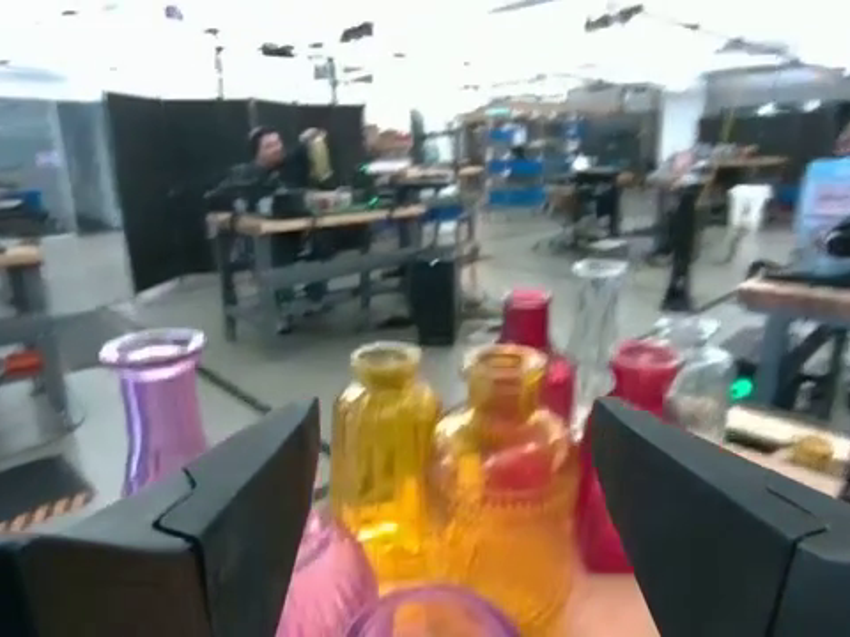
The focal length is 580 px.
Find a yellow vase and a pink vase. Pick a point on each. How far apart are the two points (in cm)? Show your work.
Yellow vase: pixel (503, 453), depth ≈ 21.8 cm
Pink vase: pixel (333, 590), depth ≈ 15.3 cm
Gap in the image plane ≈ 6.0 cm
Depth gap = 21.8 - 15.3 = 6.5 cm
Straight-line distance = √(gap in the image plane² + depth gap²) = √(6.0² + 6.5²) = 8.8 cm
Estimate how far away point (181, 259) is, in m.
4.47
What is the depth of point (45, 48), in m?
4.01
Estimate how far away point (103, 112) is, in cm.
401.7
